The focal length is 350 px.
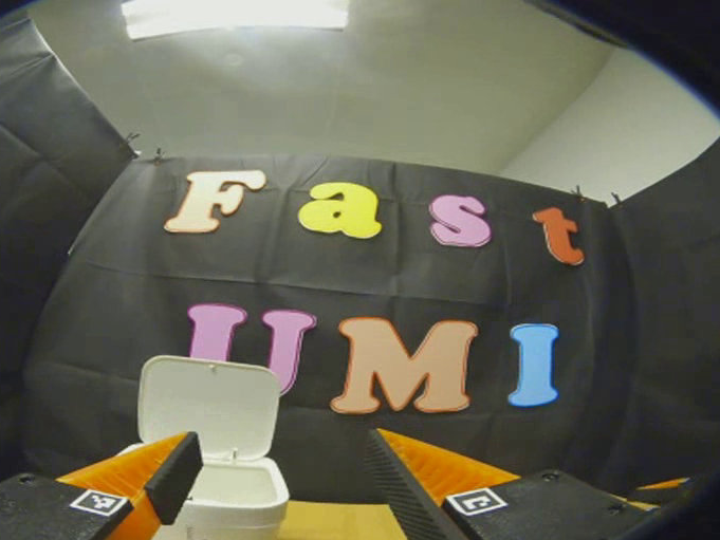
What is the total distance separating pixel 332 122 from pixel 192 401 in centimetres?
189.0

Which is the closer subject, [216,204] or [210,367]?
[210,367]

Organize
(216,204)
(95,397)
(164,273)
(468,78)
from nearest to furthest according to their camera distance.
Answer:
(95,397)
(164,273)
(216,204)
(468,78)

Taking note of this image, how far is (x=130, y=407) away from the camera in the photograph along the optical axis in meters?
0.59

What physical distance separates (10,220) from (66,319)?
0.35 meters

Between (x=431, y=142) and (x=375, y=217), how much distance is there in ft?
4.38

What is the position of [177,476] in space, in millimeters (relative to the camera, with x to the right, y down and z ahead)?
(-66, 90, 89)

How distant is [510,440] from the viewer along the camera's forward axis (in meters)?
0.68

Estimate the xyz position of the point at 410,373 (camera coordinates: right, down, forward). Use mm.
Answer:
(126, 267, 734)

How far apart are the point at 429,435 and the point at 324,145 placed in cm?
185.1

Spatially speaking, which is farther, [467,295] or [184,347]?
[467,295]

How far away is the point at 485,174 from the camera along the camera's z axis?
105.9 cm

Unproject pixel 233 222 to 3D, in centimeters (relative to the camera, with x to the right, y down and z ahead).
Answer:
(-34.7, -15.7, 87.2)

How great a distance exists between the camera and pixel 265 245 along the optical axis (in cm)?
84.7

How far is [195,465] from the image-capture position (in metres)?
0.11

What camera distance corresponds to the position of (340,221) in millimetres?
906

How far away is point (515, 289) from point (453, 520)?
0.87 meters

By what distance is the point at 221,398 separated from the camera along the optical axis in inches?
14.77

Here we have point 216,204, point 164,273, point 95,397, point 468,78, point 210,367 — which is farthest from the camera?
point 468,78

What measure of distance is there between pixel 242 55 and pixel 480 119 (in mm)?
1422

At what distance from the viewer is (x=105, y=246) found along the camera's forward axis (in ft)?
2.47

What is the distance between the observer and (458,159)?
6.739 ft

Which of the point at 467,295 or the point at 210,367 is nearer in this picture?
the point at 210,367
